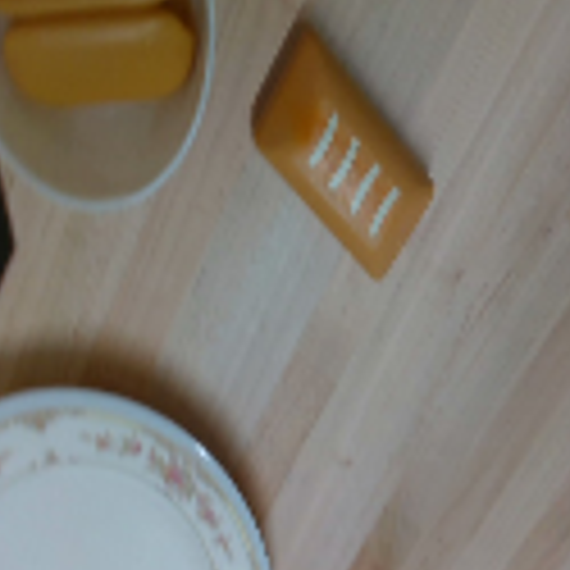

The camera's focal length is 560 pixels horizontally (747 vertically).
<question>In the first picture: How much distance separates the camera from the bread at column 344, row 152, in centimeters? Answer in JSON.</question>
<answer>{"value_cm": 29.1}</answer>
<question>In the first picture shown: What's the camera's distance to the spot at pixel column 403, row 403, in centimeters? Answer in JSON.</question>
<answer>{"value_cm": 35.2}</answer>
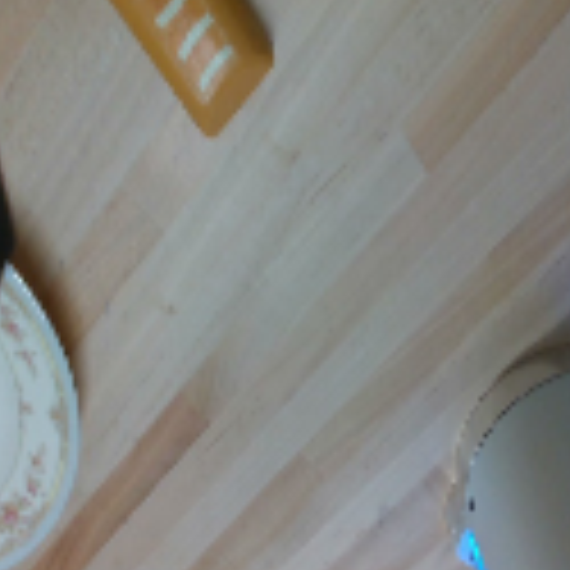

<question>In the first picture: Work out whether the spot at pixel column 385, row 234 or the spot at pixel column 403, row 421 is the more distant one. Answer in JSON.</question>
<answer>{"value": "spot at pixel column 403, row 421"}</answer>
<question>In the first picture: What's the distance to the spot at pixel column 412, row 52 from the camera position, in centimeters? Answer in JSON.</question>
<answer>{"value_cm": 29.3}</answer>
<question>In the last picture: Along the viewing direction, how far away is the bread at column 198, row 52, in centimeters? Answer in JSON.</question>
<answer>{"value_cm": 28.0}</answer>
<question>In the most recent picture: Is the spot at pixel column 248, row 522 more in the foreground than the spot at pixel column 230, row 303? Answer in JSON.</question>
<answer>{"value": false}</answer>
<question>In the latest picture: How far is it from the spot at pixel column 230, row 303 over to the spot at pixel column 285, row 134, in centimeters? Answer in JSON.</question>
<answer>{"value_cm": 9.1}</answer>
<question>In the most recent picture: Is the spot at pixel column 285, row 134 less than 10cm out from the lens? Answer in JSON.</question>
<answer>{"value": false}</answer>
